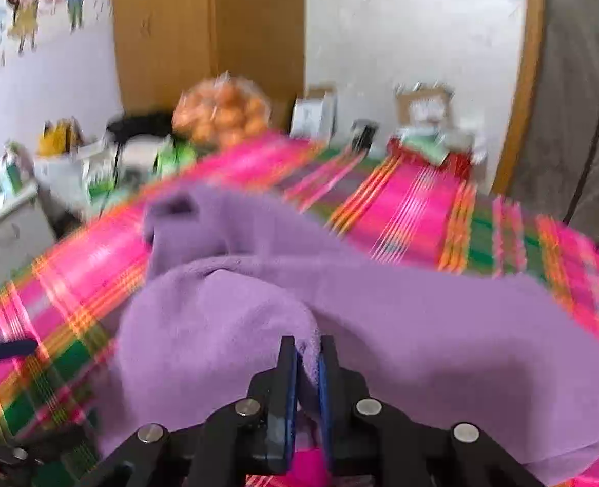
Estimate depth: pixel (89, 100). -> 49.8 in.
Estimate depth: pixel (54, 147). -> 40.1 in.
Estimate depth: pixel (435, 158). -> 38.0 in.
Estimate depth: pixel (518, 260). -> 12.1 in.
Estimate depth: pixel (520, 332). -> 7.3 in.
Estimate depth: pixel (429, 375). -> 6.4 in.
